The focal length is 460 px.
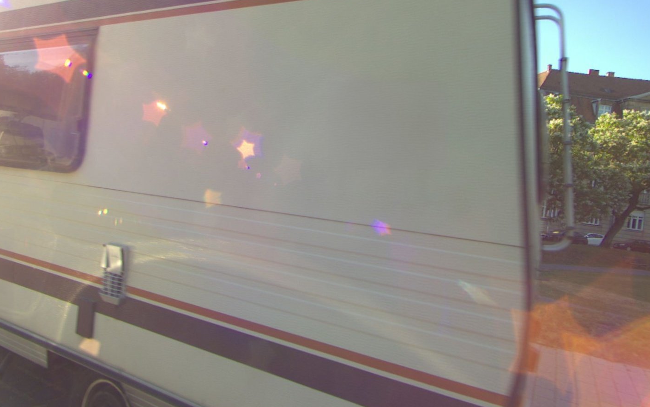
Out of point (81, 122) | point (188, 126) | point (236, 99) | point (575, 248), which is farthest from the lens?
point (575, 248)

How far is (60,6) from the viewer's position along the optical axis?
82.3 inches

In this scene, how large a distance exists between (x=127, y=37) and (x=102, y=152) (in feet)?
1.63

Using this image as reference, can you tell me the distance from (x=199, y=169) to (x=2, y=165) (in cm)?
136

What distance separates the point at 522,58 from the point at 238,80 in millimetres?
885

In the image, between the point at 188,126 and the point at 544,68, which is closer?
the point at 544,68

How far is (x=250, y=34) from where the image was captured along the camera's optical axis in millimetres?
1551

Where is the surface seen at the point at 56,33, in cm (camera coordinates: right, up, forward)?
(-128, 78, 208)

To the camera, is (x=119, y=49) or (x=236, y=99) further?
(x=119, y=49)

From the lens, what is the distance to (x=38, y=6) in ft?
7.12

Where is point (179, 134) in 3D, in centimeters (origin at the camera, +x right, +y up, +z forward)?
(-59, 27, 180)

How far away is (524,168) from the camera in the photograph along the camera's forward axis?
3.92 feet

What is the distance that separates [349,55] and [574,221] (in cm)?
213

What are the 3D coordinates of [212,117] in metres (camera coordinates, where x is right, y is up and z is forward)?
(-0.40, 0.29, 1.61)

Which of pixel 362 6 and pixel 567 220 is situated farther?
pixel 567 220

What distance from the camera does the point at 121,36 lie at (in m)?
1.92

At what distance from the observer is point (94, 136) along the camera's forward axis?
6.61 feet

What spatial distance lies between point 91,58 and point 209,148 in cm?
85

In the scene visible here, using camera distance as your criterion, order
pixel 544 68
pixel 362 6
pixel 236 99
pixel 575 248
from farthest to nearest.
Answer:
pixel 575 248 → pixel 236 99 → pixel 544 68 → pixel 362 6

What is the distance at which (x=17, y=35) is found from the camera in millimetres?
2260

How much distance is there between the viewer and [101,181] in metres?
1.96

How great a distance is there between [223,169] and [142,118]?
564 mm

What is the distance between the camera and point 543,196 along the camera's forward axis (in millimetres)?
1203
